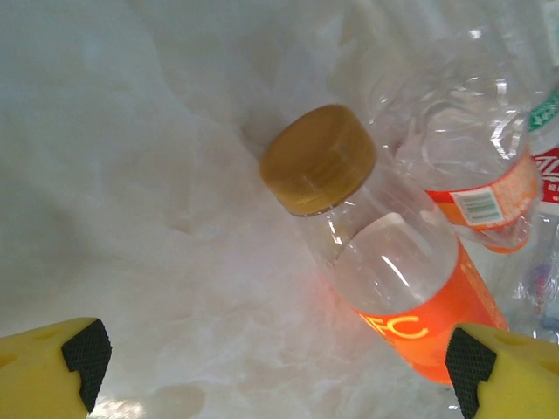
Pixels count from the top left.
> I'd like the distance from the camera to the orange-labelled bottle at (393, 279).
Approximately 5.2 in.
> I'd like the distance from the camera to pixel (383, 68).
Approximately 6.8 in.
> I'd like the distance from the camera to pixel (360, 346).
Approximately 8.1 in.
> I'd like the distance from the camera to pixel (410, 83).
Approximately 5.9 in.
